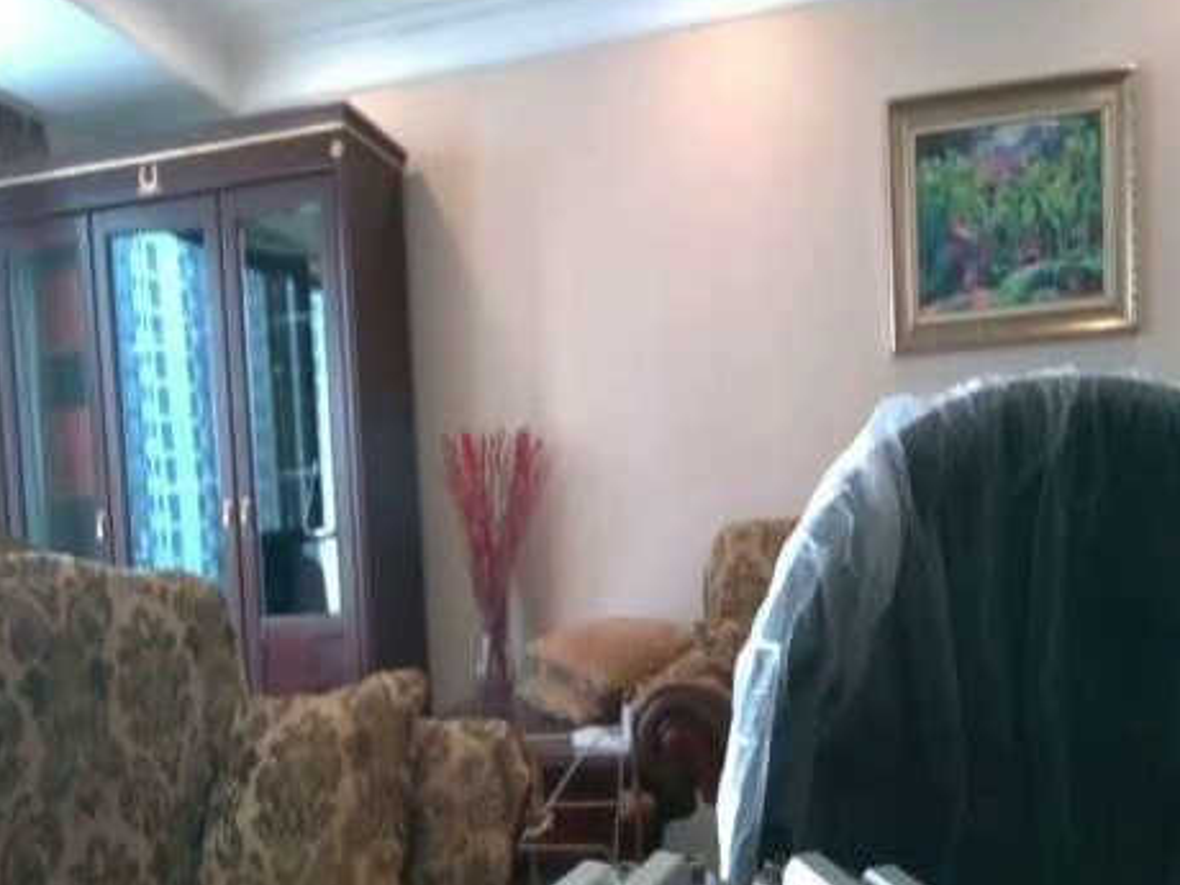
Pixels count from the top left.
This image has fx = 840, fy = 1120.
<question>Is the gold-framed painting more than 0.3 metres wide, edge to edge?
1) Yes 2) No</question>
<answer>1</answer>
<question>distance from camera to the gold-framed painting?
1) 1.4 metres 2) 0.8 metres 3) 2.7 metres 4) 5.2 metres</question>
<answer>3</answer>
